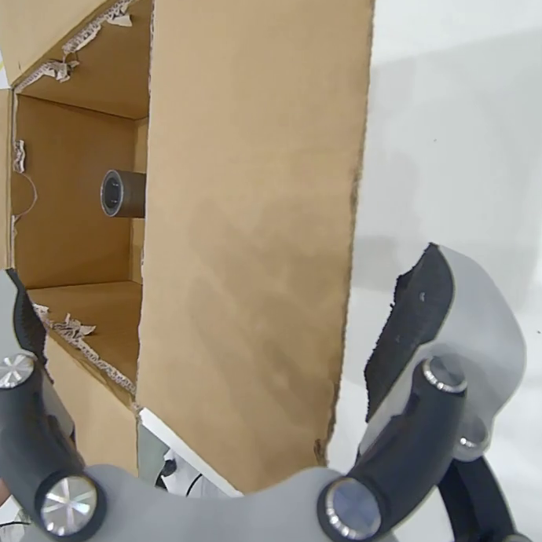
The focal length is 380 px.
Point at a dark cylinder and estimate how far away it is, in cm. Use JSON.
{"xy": [122, 193], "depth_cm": 38.4}
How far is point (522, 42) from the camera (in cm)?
19.4
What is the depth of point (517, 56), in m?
0.196
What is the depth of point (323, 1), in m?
0.109
